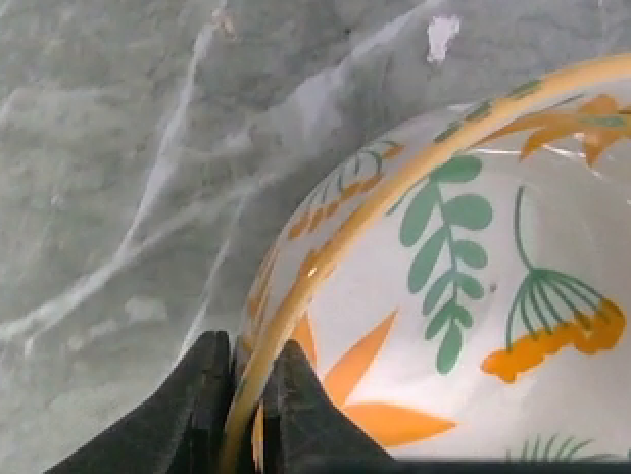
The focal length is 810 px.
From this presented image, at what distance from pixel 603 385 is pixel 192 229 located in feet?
0.33

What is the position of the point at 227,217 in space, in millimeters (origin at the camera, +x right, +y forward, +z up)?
(-19, 172, 4)

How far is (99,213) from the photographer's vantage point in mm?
161

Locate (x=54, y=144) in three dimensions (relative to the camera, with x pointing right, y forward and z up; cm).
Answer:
(-5.1, 15.4, 1.8)

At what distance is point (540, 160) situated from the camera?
0.590 feet

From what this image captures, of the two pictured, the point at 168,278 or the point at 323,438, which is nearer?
the point at 323,438

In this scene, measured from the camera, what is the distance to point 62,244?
0.16 m

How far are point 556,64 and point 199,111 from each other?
8.8cm

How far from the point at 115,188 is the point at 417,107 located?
2.73 inches

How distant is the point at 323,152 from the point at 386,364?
1.96 inches

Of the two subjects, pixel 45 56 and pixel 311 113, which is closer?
pixel 45 56

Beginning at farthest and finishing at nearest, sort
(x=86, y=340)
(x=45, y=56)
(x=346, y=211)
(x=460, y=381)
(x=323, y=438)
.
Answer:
1. (x=460, y=381)
2. (x=86, y=340)
3. (x=45, y=56)
4. (x=346, y=211)
5. (x=323, y=438)

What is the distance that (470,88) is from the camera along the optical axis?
0.19 m

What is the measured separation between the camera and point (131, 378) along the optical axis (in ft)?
0.57

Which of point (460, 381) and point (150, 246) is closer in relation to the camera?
point (150, 246)

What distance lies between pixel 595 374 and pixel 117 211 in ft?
0.38

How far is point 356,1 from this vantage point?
0.553 ft

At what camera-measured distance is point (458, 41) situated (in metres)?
0.18

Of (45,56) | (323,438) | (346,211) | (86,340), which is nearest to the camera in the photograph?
(323,438)

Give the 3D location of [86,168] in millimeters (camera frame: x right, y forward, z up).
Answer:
(-45, 157, 13)

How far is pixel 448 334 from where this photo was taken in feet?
0.61

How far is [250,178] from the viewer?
17.2 centimetres
